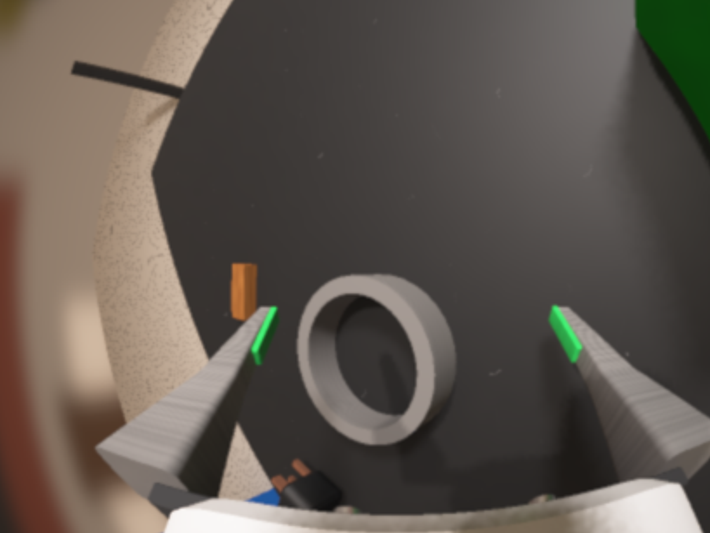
Question: Of the spot at column 464, row 202 and the block at column 243, row 290, which is a longer way from the camera?
Answer: the block at column 243, row 290

Question: Depth ordering question: the charger at column 308, row 490 in front of the spot at column 203, row 188 relative to the camera?
Answer: yes

Question: the spot at column 563, row 23 further than 5.7 centimetres from cam
Answer: yes

Question: How far from the camera would you say the spot at column 207, row 315 is? A rough figure will do.
Answer: 35 centimetres

Question: Can you tell me whether the spot at column 667, row 150 or the spot at column 240, row 486 is closer to the camera?
Answer: the spot at column 667, row 150

